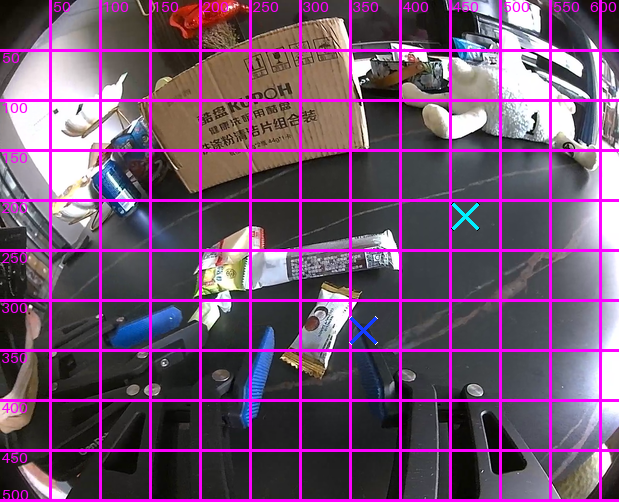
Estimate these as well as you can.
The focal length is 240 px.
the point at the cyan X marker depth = 16cm
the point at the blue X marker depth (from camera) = 10cm
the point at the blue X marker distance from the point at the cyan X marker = 13cm
